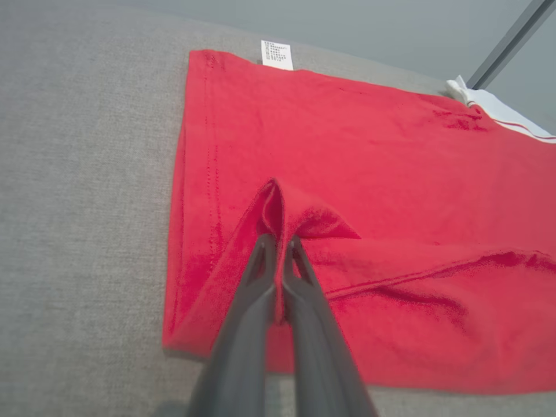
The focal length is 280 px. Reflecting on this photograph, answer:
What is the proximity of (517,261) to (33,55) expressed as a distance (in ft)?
1.102

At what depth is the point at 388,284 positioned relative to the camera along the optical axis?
0.130m

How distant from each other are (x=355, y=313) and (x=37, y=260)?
13.3cm

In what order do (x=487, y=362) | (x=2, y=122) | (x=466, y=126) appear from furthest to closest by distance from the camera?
1. (x=466, y=126)
2. (x=2, y=122)
3. (x=487, y=362)

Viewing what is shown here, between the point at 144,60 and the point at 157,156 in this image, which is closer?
the point at 157,156

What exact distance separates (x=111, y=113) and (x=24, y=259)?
94 millimetres

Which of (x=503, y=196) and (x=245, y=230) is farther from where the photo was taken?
(x=503, y=196)

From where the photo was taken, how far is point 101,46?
208 mm

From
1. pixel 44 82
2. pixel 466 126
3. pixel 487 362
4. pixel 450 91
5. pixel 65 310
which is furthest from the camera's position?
pixel 450 91

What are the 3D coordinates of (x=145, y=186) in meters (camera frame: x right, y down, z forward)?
(-0.066, -0.011, 0.142)

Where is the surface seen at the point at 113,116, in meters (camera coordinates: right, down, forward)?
(-0.094, -0.053, 0.165)

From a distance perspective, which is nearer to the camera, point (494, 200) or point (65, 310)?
point (65, 310)

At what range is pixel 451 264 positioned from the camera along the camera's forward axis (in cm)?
14.6

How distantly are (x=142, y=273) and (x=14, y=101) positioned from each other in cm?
13.0

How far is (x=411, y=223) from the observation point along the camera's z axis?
16.9 cm

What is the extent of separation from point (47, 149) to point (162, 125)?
0.192ft

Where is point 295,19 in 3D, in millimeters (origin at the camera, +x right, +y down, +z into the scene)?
(34, -368, 560)

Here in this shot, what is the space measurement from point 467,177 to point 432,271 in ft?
0.379

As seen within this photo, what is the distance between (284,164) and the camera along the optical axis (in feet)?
0.565

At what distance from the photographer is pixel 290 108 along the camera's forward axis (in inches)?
8.15

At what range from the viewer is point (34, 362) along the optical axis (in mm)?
93

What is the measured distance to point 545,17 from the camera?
558mm

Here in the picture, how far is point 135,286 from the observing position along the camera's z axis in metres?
0.114
